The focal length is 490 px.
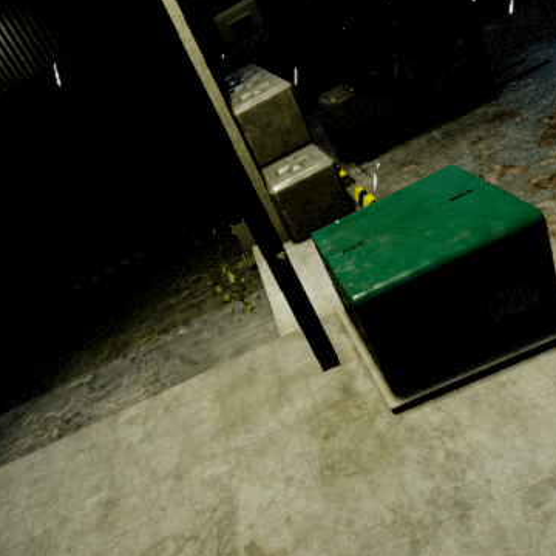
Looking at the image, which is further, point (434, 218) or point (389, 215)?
point (389, 215)

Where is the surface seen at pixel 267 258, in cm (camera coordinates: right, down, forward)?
(-10, -15, 400)

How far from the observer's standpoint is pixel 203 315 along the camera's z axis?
25.6 ft

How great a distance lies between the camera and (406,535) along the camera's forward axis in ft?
10.3

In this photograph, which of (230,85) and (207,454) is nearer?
(207,454)

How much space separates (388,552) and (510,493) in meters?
0.82

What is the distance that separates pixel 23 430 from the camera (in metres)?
7.11

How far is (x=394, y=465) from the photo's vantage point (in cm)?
357

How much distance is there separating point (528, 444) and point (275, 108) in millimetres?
5702

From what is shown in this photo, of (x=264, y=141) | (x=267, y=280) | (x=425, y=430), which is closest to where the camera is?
(x=425, y=430)

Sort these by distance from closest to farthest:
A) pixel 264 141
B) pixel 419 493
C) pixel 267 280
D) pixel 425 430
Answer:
pixel 419 493 < pixel 425 430 < pixel 267 280 < pixel 264 141

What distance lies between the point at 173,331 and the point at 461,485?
5.36 metres

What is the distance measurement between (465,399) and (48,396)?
656cm

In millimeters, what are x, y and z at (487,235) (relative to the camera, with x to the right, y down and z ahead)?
(1382, -279, 3485)

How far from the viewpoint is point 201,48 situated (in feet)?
37.6

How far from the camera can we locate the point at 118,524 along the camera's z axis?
410 cm

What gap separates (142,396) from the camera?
6.50 meters

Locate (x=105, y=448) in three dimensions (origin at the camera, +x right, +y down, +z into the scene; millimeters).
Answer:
(-1827, 1797, 4995)

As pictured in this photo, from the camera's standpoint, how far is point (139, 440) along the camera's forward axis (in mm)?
4881

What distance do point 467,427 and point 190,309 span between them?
5409 millimetres

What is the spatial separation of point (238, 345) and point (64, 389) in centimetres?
327

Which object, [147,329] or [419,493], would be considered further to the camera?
[147,329]

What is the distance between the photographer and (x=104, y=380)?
7.36 metres
